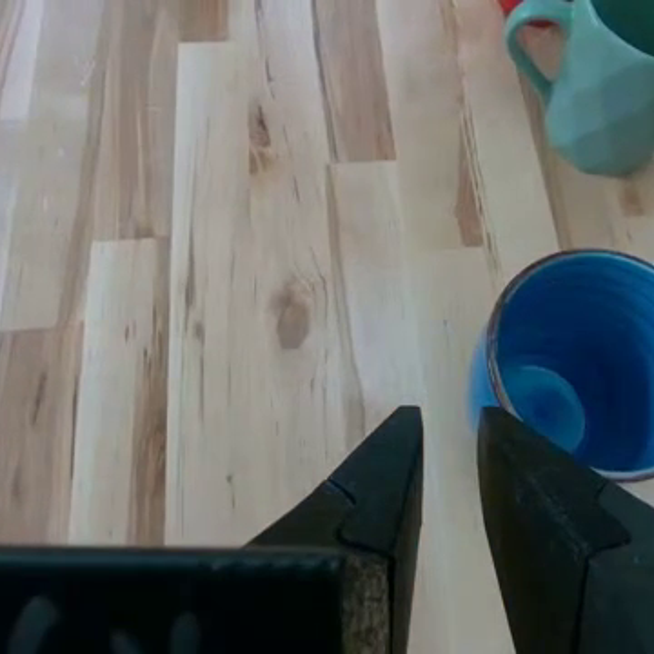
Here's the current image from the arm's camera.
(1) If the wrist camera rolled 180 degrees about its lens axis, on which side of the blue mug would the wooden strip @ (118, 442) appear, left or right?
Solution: right
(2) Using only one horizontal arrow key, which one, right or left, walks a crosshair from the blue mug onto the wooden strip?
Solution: left
